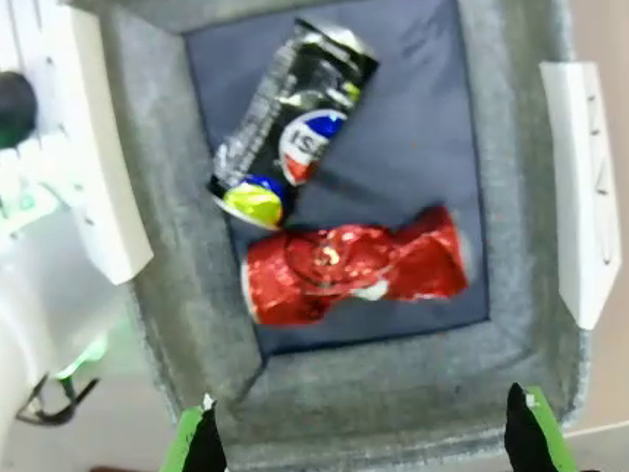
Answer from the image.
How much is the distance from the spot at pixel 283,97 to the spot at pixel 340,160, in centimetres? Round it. approx. 5 cm
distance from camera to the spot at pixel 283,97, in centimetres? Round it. approx. 27 cm
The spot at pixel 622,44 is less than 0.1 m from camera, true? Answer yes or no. no
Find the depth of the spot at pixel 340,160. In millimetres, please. approx. 288 mm
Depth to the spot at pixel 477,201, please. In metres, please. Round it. approx. 0.28 m
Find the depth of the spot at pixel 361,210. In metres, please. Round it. approx. 0.29 m
